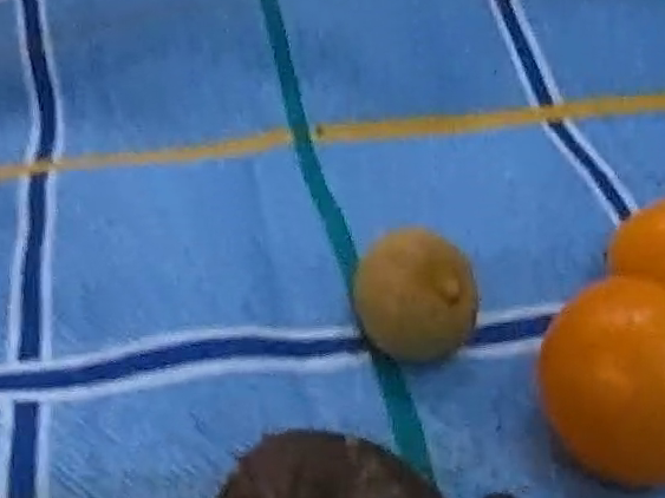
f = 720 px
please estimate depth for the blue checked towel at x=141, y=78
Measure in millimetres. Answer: ~216 mm
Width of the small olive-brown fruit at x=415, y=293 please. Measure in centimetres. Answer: ~2.5 cm
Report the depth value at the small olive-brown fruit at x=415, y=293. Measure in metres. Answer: ~0.136 m
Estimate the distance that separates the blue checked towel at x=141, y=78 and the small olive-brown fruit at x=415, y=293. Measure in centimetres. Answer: ~12.4 cm
